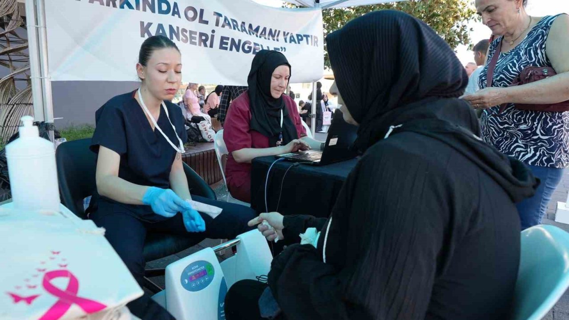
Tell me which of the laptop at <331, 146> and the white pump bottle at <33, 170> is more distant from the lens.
It's the laptop.
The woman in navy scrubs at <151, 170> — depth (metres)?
Approximately 1.695 metres.
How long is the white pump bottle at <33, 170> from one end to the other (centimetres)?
Around 21.7 centimetres long.
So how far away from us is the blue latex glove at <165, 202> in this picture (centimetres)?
Estimated at 144.8 centimetres.
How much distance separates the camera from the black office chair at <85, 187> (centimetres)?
Approximately 174.4 centimetres.
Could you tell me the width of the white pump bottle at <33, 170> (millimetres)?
Something like 108 millimetres.
